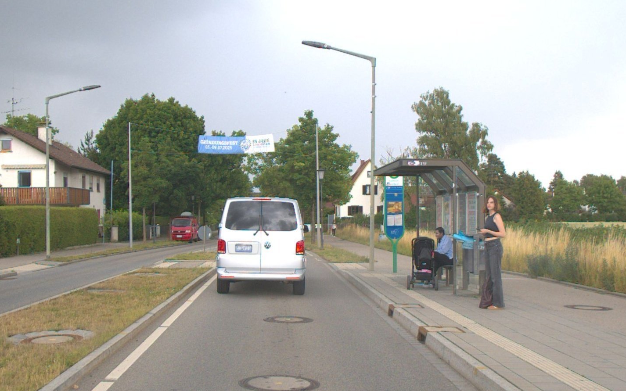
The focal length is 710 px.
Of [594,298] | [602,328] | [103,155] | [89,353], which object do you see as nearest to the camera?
[89,353]

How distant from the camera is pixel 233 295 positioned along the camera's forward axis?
14166mm

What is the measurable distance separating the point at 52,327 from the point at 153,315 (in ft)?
4.93

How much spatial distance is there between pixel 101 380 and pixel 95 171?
2175 inches

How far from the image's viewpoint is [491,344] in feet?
26.8

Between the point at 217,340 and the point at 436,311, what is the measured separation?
12.3 feet

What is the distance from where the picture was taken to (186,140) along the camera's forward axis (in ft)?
220

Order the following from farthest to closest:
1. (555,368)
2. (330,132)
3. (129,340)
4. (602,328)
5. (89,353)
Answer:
(330,132) > (602,328) > (129,340) > (89,353) > (555,368)

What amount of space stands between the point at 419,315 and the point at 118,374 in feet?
16.7

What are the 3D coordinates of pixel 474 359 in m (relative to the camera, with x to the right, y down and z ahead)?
(1.64, 1.59, 7.26)

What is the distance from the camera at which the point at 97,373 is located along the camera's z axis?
270 inches

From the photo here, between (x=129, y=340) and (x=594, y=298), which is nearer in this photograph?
(x=129, y=340)

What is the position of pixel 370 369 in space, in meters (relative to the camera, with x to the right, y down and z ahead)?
(0.60, 1.73, 7.36)

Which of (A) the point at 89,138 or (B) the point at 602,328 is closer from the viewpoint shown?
(B) the point at 602,328

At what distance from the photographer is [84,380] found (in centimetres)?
654

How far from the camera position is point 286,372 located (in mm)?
7226

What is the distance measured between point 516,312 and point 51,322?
7.01m

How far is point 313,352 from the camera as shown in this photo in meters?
8.39

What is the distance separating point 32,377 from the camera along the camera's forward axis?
6312 mm

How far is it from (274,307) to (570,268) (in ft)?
28.1

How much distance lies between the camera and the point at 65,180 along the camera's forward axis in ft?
184

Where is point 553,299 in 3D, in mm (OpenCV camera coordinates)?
(4404, 1820, 13170)

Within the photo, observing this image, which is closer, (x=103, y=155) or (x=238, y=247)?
(x=238, y=247)
